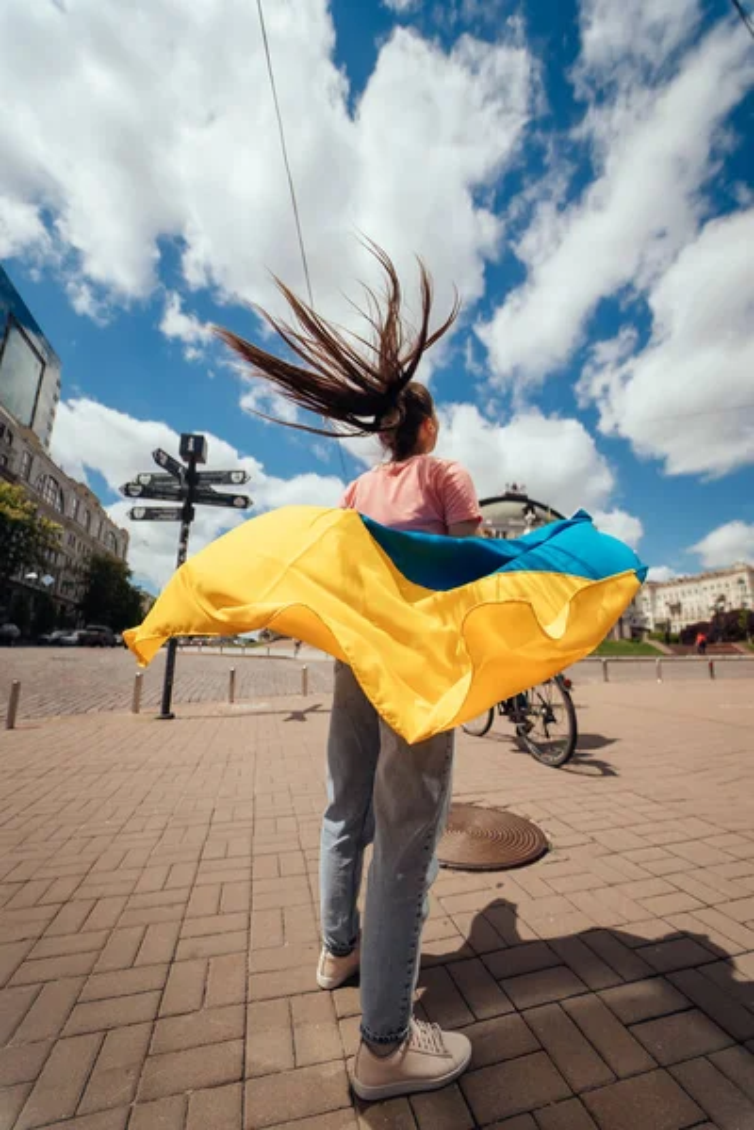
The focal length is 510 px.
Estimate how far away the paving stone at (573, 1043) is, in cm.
167.2
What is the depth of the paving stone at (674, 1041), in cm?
171.4
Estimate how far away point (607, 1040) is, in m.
1.712
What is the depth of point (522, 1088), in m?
1.526
